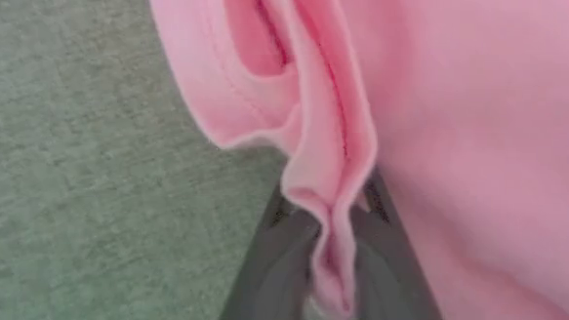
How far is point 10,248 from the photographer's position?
10.1cm

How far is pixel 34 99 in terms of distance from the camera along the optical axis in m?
0.10

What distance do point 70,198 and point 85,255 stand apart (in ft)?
0.04

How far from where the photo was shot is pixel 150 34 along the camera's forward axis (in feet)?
0.34

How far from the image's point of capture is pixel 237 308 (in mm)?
68

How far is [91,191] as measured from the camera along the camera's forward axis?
10.2 centimetres

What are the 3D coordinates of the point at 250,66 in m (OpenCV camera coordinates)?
(-0.007, -0.019, 0.097)

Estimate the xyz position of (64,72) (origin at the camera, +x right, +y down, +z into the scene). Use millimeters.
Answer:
(-44, -18, 101)

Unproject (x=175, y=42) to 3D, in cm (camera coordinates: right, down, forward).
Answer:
(-2.3, -2.4, 10.0)

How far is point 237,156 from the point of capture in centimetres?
10.5

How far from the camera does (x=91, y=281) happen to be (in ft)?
0.34

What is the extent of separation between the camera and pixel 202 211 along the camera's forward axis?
0.341 ft

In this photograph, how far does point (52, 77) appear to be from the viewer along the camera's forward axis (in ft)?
0.33
